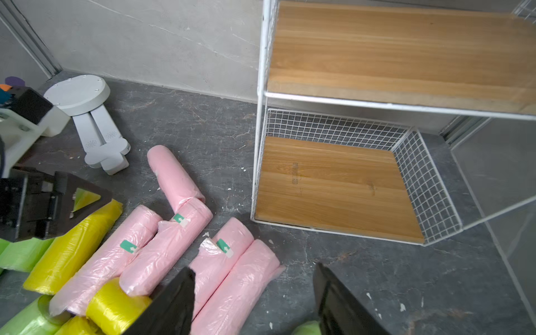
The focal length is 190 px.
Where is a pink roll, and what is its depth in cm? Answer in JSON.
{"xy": [134, 232], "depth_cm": 27.4}
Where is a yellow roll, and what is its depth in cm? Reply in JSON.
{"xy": [114, 310], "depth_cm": 22.0}
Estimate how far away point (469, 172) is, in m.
0.446
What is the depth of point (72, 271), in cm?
25.3
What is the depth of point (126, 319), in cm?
21.6
